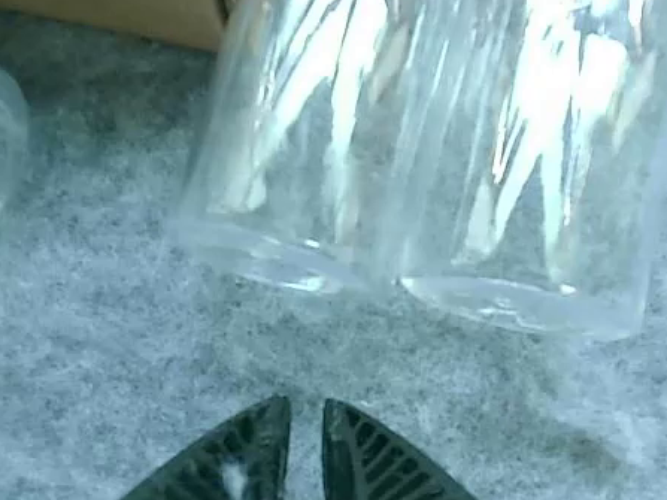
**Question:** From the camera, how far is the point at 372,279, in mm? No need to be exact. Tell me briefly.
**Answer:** I'd estimate 141 millimetres.

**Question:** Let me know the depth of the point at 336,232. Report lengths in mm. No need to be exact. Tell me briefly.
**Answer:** About 143 millimetres from the camera.

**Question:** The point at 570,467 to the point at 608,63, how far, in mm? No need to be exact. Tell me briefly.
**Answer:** Straight line: 87 millimetres.

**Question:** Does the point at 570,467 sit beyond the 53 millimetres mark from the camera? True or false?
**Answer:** True.

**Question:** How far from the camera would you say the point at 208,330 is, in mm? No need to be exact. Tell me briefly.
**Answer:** It's 140 millimetres away.

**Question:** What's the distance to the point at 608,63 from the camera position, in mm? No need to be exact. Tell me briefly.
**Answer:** The point at 608,63 sits about 149 millimetres away.

